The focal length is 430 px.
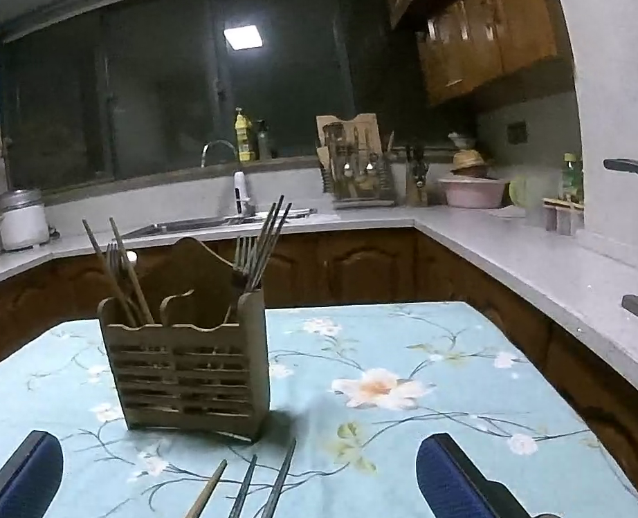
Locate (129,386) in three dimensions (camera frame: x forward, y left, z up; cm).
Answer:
(37.1, 18.1, -12.2)

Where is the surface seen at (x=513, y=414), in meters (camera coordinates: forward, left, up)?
(0.377, -0.201, -0.146)

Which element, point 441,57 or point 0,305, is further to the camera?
point 441,57

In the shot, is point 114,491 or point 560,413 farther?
point 560,413

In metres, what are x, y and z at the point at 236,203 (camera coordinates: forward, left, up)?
(2.018, 0.390, 0.269)

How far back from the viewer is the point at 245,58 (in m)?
2.053

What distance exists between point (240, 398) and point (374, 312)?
0.365 m

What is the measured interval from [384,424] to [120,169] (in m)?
2.195

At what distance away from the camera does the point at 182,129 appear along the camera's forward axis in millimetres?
2110

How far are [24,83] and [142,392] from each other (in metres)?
2.577

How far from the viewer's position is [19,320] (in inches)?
49.09

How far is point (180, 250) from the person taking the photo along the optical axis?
41.0cm

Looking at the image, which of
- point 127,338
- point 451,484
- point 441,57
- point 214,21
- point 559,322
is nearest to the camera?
point 451,484

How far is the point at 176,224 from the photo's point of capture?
196.9 cm

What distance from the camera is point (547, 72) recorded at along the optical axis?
1.032 metres

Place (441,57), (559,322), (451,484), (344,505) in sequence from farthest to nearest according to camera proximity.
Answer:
(441,57) → (559,322) → (344,505) → (451,484)

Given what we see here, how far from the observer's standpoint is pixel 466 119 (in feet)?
6.800

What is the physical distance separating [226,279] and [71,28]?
249.1cm

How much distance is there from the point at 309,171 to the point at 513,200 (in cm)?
100.6

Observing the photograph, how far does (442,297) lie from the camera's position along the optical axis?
1.200m

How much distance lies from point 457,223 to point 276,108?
1.183 meters

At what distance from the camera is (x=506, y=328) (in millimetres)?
764
